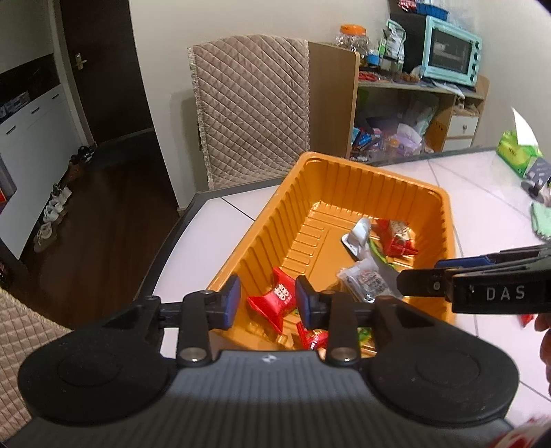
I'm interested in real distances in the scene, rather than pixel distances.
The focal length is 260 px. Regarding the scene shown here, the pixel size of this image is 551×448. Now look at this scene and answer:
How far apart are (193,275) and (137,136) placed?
8.387ft

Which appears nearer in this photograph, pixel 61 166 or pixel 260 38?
pixel 260 38

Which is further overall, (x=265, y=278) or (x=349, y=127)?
(x=349, y=127)

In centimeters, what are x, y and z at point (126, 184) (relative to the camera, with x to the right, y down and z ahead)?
(-109.0, -25.3, 174.1)

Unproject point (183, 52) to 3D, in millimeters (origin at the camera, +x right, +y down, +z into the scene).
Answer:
(-353, -682, 862)

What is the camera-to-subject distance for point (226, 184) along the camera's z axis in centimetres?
101.8

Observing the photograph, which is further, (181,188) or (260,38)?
(181,188)

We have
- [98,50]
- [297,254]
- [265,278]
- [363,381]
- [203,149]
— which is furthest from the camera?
[98,50]

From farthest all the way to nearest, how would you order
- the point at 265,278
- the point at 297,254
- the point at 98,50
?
the point at 98,50
the point at 297,254
the point at 265,278

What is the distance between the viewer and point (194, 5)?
2.401 feet

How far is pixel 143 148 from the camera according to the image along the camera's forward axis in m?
2.127

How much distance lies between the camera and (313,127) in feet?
3.813

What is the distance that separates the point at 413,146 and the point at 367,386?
119.9 cm

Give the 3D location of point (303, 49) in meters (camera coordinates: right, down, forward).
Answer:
(0.126, -0.610, 0.780)

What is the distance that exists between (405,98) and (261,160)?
886 mm

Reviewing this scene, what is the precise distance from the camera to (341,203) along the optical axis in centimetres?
36.0

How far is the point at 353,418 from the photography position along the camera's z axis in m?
0.038

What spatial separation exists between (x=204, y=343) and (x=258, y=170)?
101.5 cm

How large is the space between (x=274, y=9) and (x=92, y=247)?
5.220ft

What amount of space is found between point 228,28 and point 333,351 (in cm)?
113.8

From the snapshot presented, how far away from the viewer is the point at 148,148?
2.103 meters

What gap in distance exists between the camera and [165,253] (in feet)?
1.050

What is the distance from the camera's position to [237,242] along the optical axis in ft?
1.087
